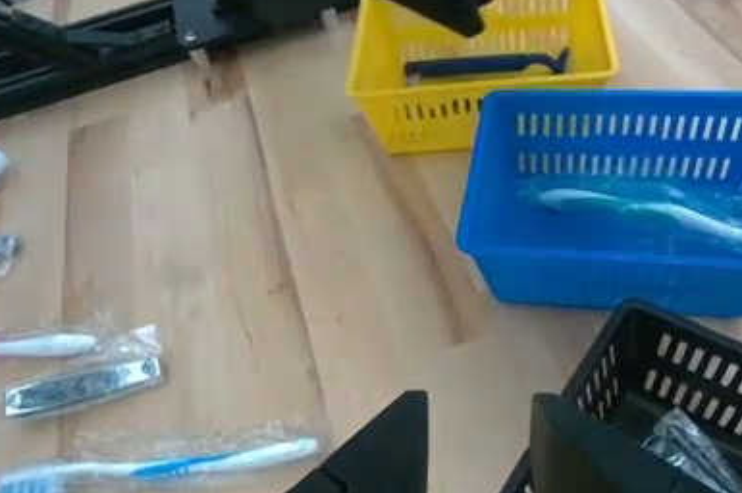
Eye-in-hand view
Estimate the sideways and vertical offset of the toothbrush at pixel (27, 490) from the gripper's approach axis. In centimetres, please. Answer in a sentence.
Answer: The in-plane displacement from the gripper axis to the toothbrush at pixel (27, 490) amounts to 20.3 centimetres left and 13.0 centimetres down.
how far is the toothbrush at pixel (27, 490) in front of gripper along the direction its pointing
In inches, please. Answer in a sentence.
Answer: The axial distance from the jaws to the toothbrush at pixel (27, 490) is 6.0 inches.
